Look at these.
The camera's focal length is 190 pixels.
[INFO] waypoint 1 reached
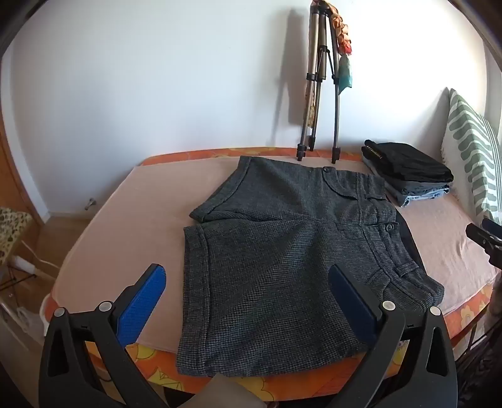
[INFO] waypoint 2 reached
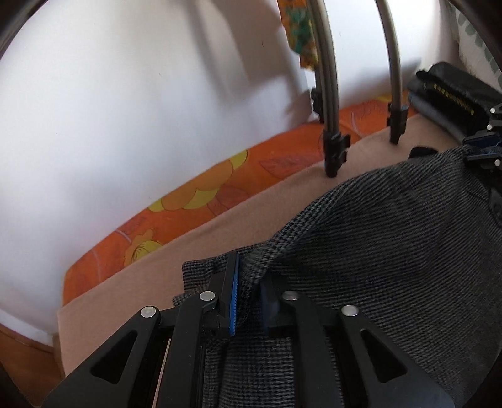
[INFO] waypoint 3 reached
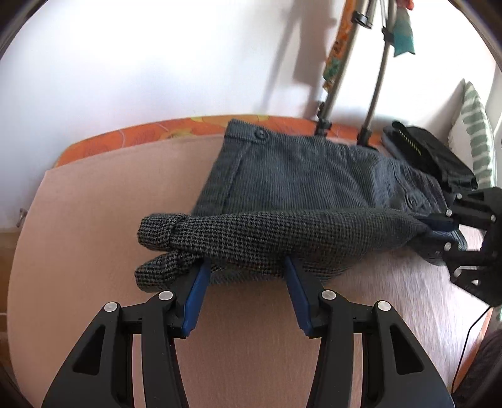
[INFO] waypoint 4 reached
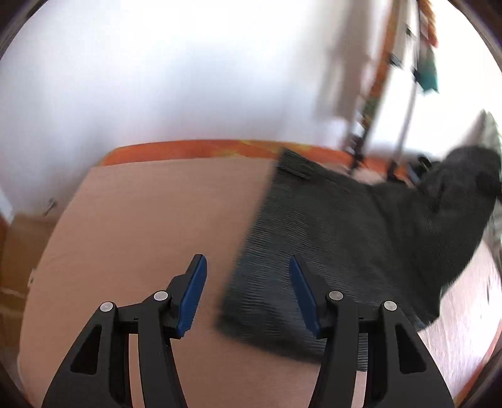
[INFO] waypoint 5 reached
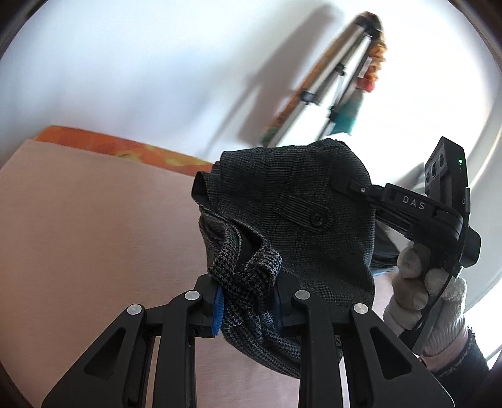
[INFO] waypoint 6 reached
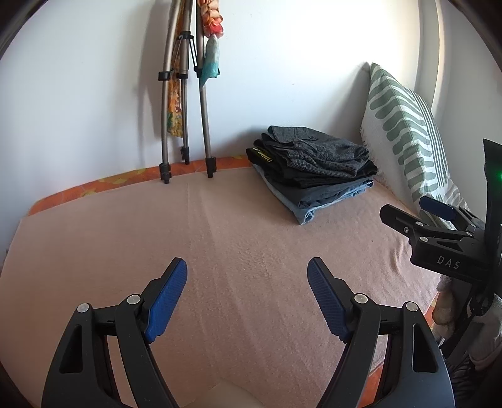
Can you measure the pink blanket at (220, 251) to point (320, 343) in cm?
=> 20.3
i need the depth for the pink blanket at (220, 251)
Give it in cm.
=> 29.7
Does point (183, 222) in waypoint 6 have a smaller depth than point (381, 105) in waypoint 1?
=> yep
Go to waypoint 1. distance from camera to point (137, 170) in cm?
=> 54.7
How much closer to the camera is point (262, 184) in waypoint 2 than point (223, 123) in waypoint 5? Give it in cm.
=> 19.2
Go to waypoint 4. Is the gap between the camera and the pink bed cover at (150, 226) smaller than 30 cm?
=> yep
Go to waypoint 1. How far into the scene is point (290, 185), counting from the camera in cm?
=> 37.5
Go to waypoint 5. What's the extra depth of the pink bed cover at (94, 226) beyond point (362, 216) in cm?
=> 5.8
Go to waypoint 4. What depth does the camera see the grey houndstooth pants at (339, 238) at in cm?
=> 20.9
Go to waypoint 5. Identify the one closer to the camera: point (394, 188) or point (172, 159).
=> point (394, 188)
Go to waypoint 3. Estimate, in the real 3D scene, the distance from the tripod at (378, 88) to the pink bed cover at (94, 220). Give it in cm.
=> 47.3
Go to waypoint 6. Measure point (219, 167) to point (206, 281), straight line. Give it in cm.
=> 33.1
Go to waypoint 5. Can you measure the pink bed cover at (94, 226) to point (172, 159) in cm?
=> 24.0
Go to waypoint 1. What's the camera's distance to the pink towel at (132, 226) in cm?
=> 34.0
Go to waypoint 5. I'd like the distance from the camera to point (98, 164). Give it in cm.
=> 27.8
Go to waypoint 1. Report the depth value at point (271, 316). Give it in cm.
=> 19.3
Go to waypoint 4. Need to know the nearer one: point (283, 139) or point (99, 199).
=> point (99, 199)
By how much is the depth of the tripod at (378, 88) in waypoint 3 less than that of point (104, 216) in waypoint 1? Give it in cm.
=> 13.9
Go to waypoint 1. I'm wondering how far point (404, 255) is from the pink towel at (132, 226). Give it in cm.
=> 51.6
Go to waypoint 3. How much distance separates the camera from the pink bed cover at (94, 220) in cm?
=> 17.9
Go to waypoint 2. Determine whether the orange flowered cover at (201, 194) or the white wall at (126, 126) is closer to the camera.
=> white wall
